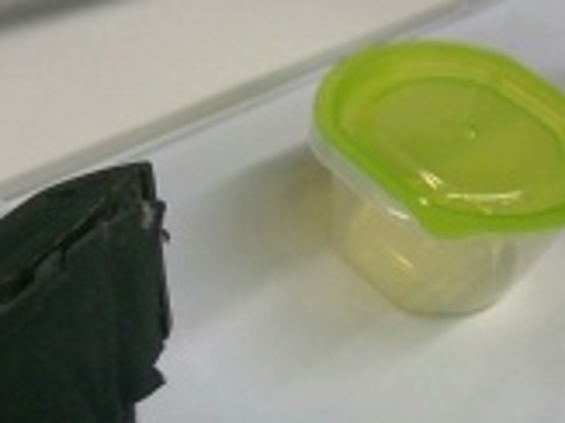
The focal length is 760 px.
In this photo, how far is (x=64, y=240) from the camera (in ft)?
0.251

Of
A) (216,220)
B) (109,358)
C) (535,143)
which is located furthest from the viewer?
(216,220)

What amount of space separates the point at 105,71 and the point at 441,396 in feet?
0.631

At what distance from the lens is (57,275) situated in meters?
0.074

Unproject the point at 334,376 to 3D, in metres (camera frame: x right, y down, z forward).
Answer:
(0.018, 0.053, 0.250)

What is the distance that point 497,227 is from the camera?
8.54 inches

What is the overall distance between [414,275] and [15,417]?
0.198m

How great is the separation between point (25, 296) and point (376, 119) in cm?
19.9

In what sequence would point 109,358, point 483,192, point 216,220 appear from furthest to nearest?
point 216,220, point 483,192, point 109,358

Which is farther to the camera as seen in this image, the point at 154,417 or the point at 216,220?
the point at 216,220

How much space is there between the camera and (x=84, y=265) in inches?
3.09

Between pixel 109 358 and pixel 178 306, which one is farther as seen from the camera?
pixel 178 306

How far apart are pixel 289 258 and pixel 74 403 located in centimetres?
20.8

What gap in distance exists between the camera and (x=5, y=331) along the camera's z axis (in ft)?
0.223

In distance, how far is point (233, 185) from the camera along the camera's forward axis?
12.25 inches

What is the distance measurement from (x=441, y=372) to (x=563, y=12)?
0.313m

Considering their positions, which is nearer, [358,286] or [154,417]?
[154,417]

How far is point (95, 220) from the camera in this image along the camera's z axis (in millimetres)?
81

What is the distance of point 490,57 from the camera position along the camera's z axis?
0.947ft

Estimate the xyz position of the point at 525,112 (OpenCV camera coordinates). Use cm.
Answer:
(9.1, -3.7, 27.2)

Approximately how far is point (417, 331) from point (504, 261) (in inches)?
1.66

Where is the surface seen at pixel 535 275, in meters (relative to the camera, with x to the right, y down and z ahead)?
(0.101, 0.026, 0.290)

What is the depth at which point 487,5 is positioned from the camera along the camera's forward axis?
1.493 ft
